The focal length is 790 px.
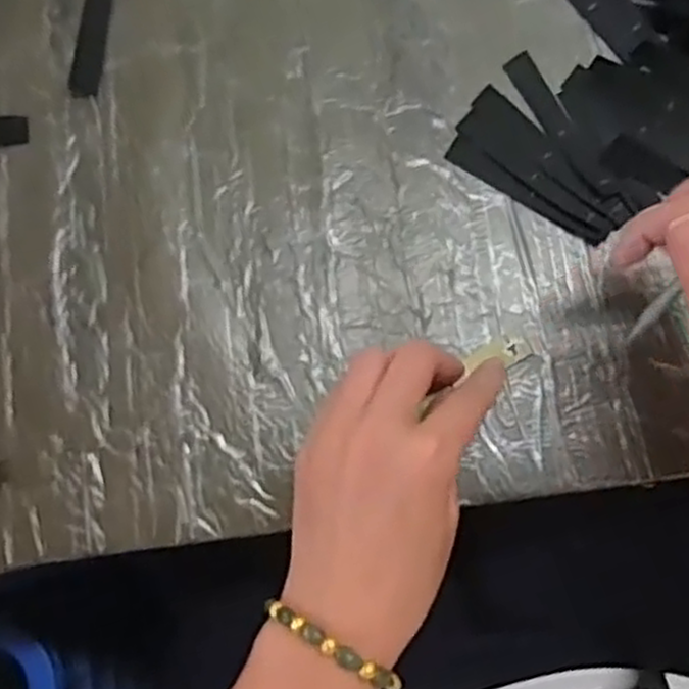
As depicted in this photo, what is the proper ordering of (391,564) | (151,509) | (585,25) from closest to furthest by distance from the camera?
(391,564) → (151,509) → (585,25)

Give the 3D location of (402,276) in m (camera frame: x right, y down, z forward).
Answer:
(0.029, -0.035, 0.393)

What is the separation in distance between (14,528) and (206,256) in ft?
0.496

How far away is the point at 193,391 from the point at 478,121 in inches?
7.90

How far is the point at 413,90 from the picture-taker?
0.409 m

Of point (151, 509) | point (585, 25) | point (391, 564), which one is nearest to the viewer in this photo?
point (391, 564)

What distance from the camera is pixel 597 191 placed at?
0.393m

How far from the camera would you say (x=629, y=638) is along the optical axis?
0.447 metres

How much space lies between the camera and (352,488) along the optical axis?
308mm

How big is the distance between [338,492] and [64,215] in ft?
0.666

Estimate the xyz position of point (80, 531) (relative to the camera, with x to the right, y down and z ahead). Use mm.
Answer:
(-120, 84, 371)

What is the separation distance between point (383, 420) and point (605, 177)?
0.182m

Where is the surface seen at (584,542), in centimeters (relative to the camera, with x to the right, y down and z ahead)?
(14.1, 11.5, 46.9)

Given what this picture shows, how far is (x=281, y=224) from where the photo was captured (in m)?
0.398

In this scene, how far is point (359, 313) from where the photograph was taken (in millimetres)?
390

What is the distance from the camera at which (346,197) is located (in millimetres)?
399

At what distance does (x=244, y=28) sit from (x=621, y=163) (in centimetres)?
21.3

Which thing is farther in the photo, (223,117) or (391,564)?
(223,117)

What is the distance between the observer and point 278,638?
32.0cm

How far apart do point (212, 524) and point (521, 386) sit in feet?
0.519

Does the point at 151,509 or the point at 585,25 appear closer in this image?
the point at 151,509

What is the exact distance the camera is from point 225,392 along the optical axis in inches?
15.01
